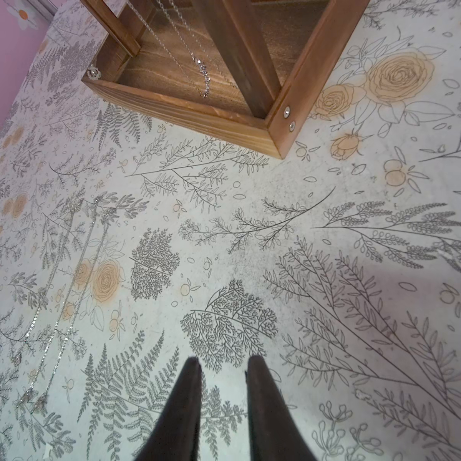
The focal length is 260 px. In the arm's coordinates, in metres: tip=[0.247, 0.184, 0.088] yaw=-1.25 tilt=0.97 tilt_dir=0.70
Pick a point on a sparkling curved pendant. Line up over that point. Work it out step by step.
Sparkling curved pendant: pixel (206, 77)
Going straight down, the gripper lands at: (283, 362)
Offset right in the picture ≈ -0.057 m
Offset up in the picture ≈ 0.255 m
Picture right, in the arm's axes = (cos(yaw), sin(yaw)) = (cos(-1.25), sin(-1.25)) = (0.315, -0.949)
Picture up, in the arm's axes = (-sin(yaw), cos(yaw)) = (0.949, 0.315)
Move = offset right × picture right + offset up × picture up = -0.057 × (0.315, -0.949) + 0.255 × (0.949, 0.315) = (0.224, 0.134) m
New position = tip + move = (0.247, 0.184) + (0.224, 0.134) = (0.471, 0.318) m
Distance to move = √(0.224² + 0.134²) = 0.261 m
Lined up already (within 0.02 m)? 0.261 ≥ 0.02, so no
